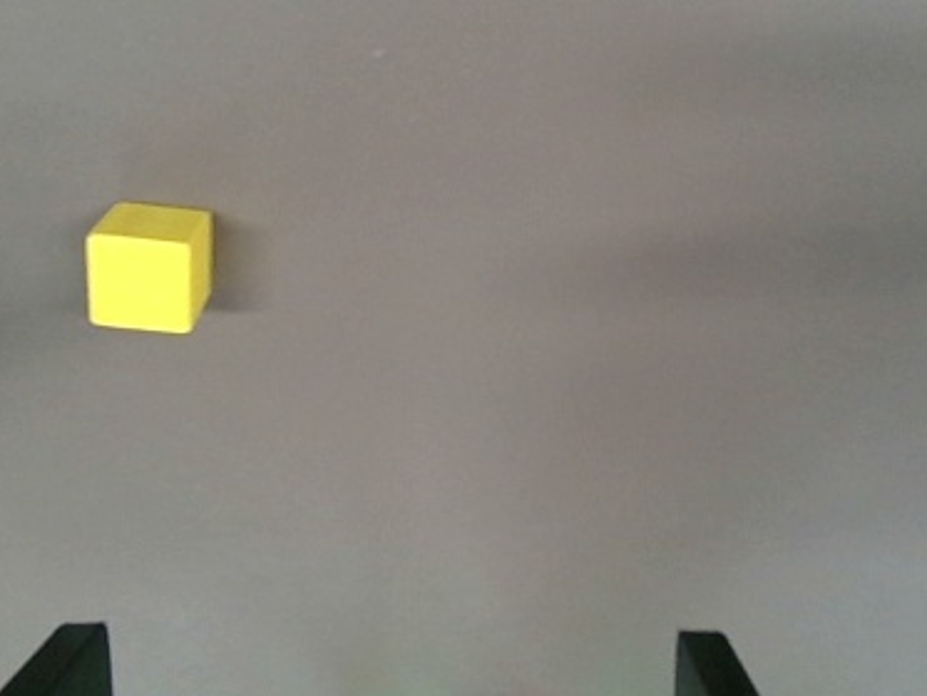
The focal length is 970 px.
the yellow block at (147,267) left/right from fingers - left: 14.1 cm
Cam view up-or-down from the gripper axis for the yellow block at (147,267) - up
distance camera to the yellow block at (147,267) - 46.6 cm
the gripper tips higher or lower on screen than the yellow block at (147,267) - lower
